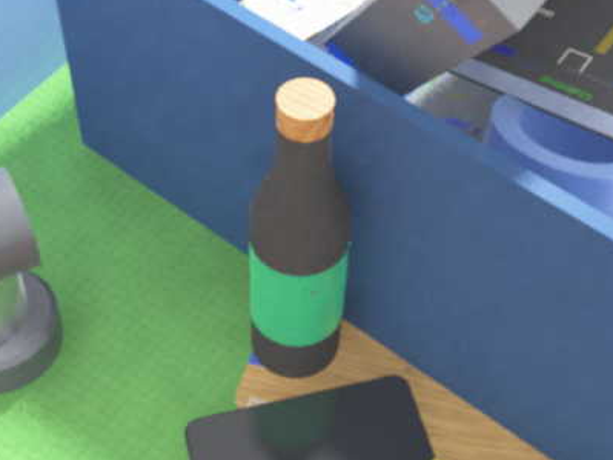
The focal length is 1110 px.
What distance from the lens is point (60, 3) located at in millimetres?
755

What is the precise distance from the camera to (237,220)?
78.2 cm

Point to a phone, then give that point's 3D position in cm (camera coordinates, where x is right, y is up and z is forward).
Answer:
[306, 448], at (0.0, -13.7, 70.0)

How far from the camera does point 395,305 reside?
71.4cm

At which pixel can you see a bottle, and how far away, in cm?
[298, 240], 62.8 cm

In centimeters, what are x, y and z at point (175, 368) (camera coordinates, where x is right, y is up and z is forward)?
(-8.6, -9.2, 74.5)

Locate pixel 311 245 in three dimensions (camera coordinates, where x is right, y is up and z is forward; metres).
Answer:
(0.003, -0.009, 0.630)

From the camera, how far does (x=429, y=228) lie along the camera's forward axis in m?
0.638

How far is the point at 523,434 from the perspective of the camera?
0.711 meters

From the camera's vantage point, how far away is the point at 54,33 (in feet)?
2.918

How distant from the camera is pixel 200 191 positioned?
79.1cm

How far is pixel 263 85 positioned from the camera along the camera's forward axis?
658mm
